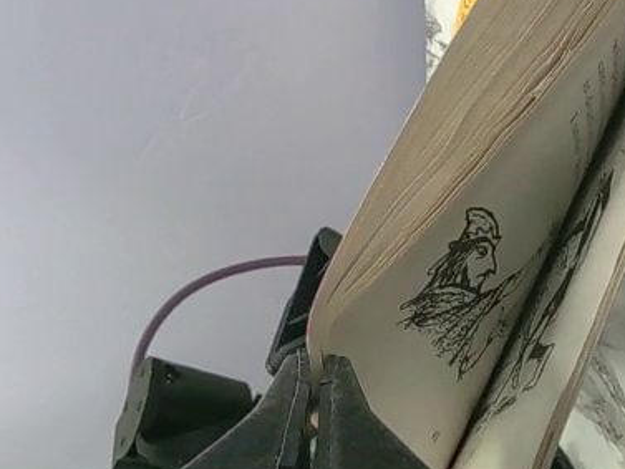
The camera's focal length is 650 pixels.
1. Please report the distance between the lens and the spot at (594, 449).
13.8 in
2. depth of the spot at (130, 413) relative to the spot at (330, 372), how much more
8.6 in
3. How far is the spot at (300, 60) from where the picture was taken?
23.1 in
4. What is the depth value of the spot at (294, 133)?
24.1 in
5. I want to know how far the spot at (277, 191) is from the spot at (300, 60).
4.8 in
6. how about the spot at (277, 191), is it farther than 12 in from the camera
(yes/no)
yes
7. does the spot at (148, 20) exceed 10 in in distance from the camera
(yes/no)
yes
